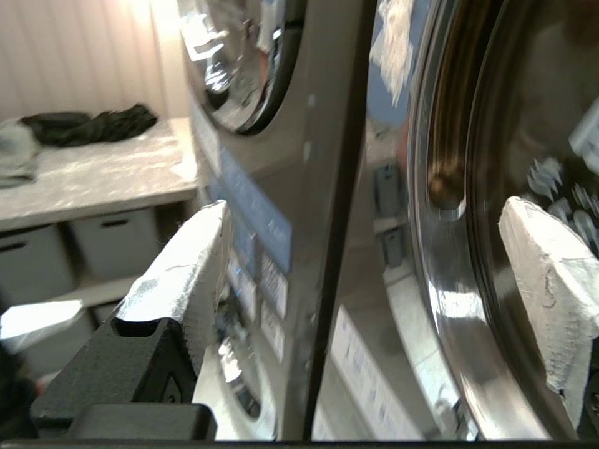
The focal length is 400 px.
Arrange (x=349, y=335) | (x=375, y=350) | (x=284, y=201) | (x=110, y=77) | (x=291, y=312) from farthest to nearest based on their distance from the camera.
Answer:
(x=110, y=77), (x=291, y=312), (x=284, y=201), (x=349, y=335), (x=375, y=350)

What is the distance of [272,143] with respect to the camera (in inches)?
20.89

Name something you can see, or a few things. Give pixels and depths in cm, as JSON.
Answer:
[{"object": "counter", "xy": [77, 174], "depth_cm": 121.0}]

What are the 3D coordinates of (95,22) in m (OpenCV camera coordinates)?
(-0.602, -0.601, 1.268)

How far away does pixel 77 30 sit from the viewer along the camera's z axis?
126.5 cm

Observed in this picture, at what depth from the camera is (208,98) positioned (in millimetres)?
718

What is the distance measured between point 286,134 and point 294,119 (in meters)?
0.032

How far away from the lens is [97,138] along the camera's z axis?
135.2 centimetres

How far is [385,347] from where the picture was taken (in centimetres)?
35.8

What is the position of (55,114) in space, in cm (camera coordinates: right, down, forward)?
(-76.6, -34.8, 135.9)

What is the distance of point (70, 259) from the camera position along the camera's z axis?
4.226ft

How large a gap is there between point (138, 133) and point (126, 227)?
0.335m

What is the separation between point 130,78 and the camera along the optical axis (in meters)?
1.394

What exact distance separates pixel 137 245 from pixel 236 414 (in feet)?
2.032

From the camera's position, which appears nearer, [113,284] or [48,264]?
[48,264]

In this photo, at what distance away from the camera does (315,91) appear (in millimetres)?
423

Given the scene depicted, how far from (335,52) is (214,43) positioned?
0.338m

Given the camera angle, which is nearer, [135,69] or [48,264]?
[48,264]
